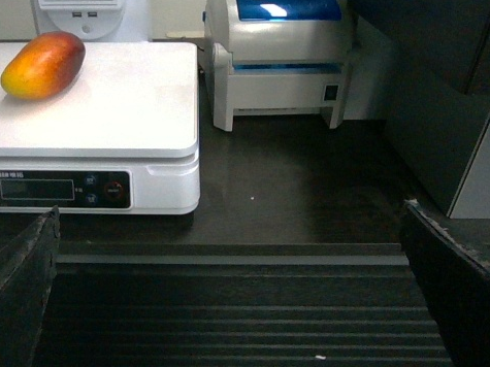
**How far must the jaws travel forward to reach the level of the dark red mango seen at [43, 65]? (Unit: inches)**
~12.5 inches.

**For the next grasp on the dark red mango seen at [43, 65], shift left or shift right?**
Left.

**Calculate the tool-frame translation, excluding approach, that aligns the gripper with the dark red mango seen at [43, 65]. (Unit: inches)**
6.3 inches left and 3.4 inches down.

